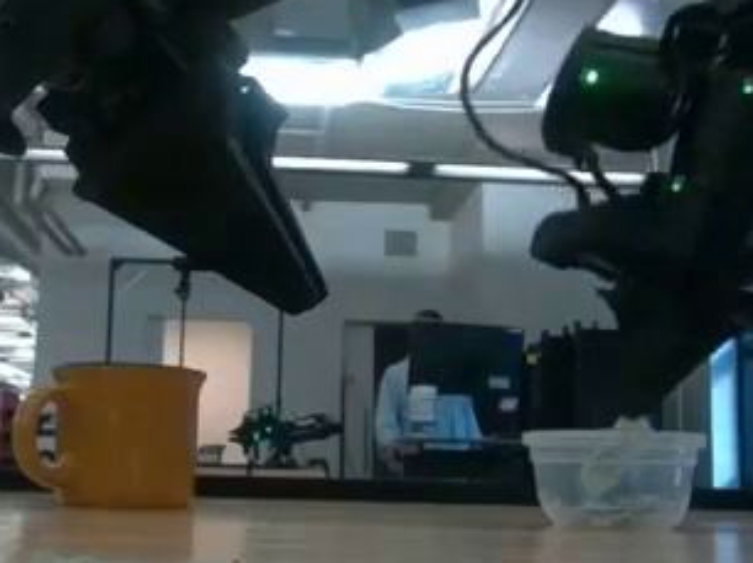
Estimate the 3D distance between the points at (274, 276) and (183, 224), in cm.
3.3
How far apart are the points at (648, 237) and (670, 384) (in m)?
0.097
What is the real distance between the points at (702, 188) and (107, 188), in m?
0.362
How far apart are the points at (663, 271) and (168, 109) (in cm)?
33.2
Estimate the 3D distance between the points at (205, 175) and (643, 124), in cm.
34.4
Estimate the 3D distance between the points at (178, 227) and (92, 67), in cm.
6.0
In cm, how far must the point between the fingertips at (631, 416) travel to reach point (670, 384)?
2.9
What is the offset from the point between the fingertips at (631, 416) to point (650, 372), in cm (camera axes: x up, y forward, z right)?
2.7, -2.1, 0.2
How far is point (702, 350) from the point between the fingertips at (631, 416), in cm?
5.5
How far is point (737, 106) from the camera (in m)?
0.446
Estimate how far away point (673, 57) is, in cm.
46.6
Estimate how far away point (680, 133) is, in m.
0.471
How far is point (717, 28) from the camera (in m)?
0.445
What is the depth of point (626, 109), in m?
0.472
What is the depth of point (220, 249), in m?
0.258
